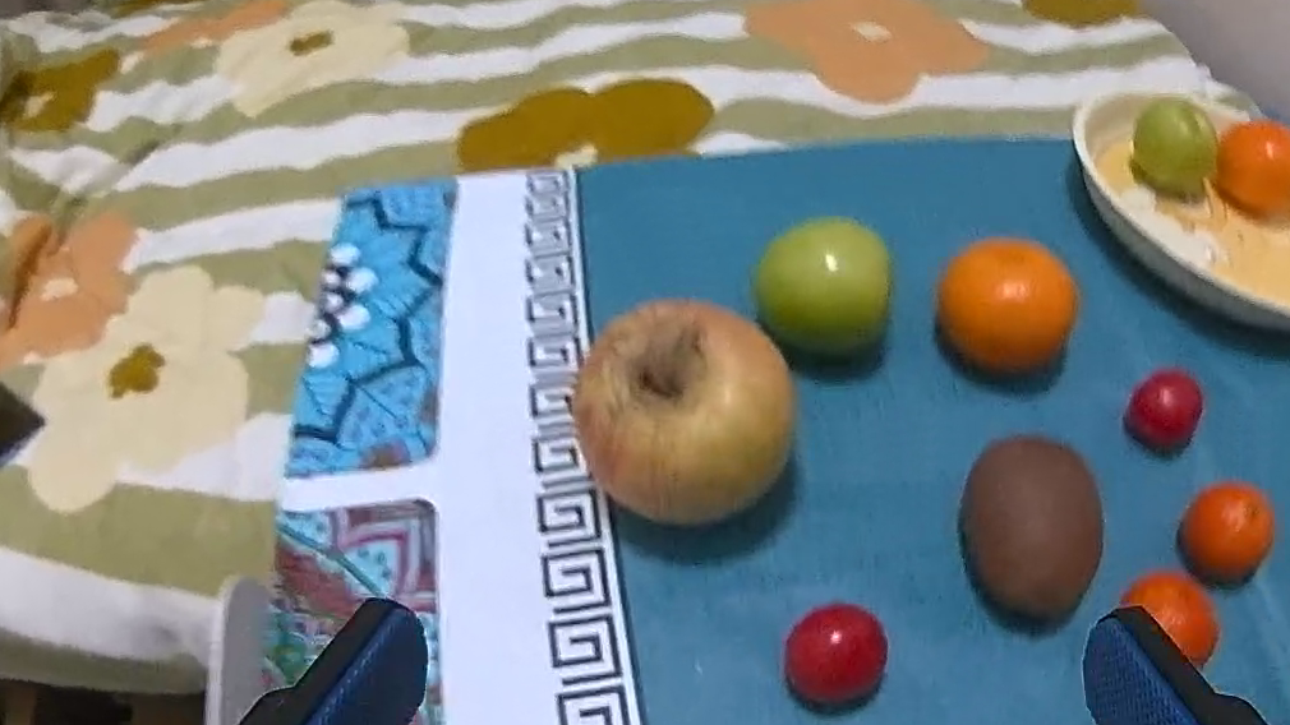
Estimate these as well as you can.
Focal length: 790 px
- Held at the same distance in front of a wrist camera, which would block less of the view, the red tomato-like fruit at pixel column 838, row 649 or the large orange at pixel column 1008, row 296?
- The red tomato-like fruit.
- Suppose the robot's fingers can barely span the large orange at pixel column 1008, row 296. Would they span the red tomato-like fruit at pixel column 838, row 649?
- Yes.
- Gust hitting the large orange at pixel column 1008, row 296 on its centre-facing side: would it move right or left in the photo?
- Right.
